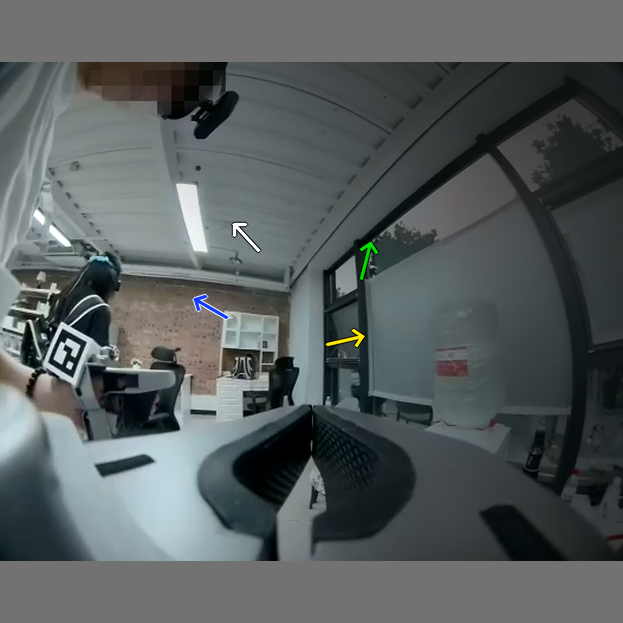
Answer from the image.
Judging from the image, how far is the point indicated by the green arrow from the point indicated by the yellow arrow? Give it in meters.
1.13 m.
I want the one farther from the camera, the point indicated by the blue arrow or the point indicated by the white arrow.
The point indicated by the blue arrow.
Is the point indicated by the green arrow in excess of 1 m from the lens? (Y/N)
Y.
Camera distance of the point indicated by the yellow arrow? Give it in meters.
1.85 m.
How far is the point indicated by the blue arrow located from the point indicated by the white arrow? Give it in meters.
1.71 m.
